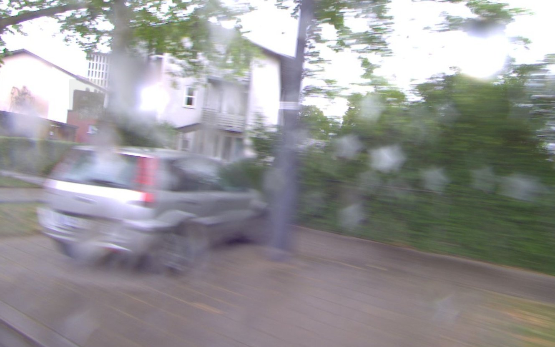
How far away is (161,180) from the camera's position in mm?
5202

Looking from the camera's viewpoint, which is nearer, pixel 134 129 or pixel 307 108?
pixel 307 108

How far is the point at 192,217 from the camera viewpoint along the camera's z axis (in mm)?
5620

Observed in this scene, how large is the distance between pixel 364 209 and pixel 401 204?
94cm

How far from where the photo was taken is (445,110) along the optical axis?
27.9 ft

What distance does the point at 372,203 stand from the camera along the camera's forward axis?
9263 mm

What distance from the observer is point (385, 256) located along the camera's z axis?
24.9 ft

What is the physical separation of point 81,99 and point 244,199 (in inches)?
2806

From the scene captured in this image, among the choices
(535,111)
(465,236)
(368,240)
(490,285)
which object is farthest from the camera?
(368,240)

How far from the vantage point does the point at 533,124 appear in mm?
6863

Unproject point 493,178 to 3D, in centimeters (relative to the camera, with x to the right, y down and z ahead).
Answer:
(434, 10, 785)

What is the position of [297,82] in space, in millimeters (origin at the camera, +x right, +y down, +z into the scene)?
(318, -1332, 6299)

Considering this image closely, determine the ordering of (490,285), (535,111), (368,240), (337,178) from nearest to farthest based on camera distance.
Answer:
(490,285) < (535,111) < (368,240) < (337,178)

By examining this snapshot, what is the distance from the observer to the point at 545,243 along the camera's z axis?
7161 millimetres

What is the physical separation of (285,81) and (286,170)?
1.32 metres

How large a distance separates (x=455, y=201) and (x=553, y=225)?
1833mm

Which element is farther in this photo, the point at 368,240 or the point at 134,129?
the point at 134,129

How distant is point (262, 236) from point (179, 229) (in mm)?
2695

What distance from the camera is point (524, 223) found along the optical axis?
7.35m

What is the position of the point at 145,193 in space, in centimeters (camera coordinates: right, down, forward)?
(-154, 23, 502)

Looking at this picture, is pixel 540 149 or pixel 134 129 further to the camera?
pixel 134 129

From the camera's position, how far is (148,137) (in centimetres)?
1692

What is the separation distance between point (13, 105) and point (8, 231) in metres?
72.6
